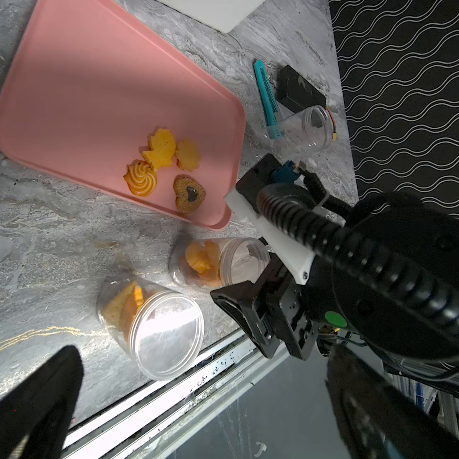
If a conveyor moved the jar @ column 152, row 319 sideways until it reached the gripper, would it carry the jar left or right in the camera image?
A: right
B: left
A
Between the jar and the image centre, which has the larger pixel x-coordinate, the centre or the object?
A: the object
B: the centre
B
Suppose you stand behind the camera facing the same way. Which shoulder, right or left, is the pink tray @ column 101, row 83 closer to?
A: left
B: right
A
